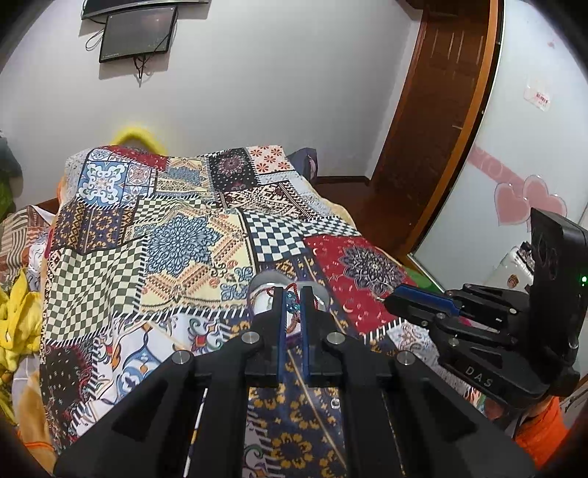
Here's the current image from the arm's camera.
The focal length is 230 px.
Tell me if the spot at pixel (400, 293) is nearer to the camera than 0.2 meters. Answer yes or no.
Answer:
Yes
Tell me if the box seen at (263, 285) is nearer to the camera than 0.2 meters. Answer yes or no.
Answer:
No
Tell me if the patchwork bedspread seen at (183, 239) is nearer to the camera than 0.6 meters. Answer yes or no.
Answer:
Yes
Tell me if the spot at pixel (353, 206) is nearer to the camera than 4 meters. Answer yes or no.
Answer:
Yes
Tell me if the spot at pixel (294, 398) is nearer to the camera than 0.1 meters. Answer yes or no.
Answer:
No
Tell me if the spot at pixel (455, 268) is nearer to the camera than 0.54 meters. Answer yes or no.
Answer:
No
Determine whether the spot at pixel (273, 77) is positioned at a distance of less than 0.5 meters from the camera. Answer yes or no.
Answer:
No
